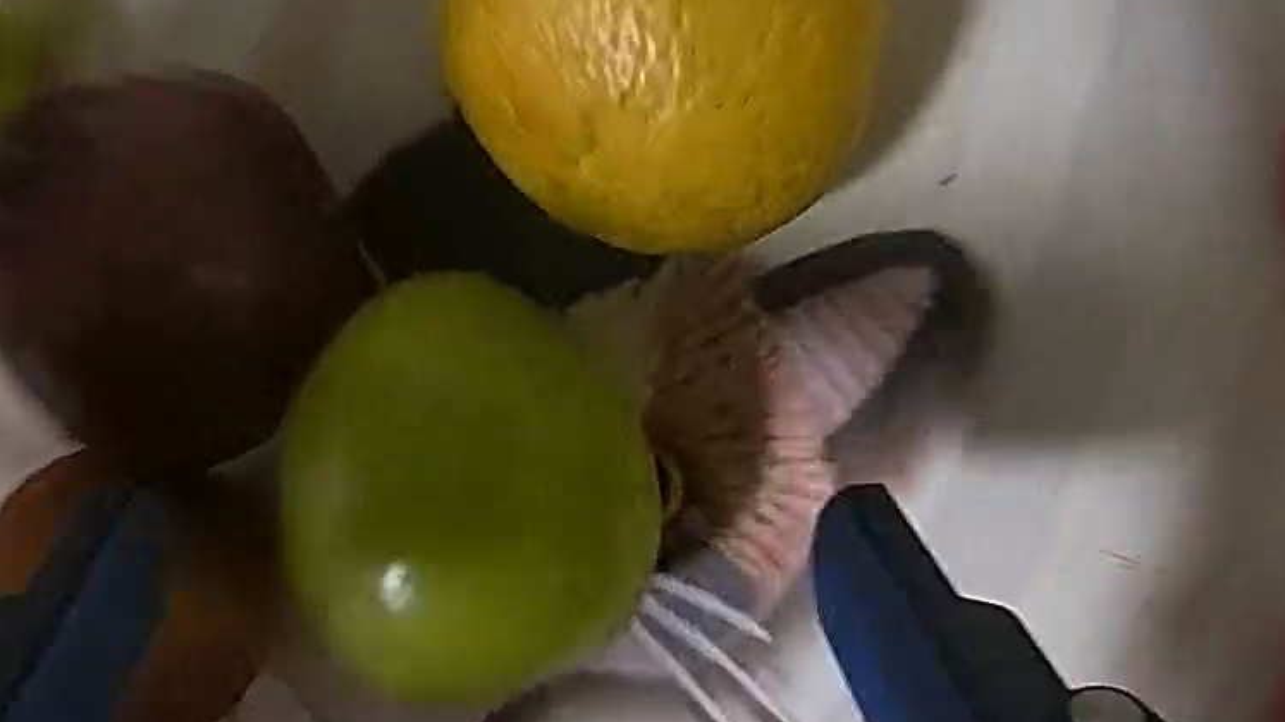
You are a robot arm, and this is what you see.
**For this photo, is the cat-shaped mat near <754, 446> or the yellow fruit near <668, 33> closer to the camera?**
The yellow fruit.

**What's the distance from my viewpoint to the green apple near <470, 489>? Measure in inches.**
5.1 inches, roughly.

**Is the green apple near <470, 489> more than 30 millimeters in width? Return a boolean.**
true

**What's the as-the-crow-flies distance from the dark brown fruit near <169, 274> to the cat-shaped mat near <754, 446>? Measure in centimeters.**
It's about 9.2 centimeters.

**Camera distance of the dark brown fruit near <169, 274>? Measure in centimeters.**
14.2 centimeters, roughly.

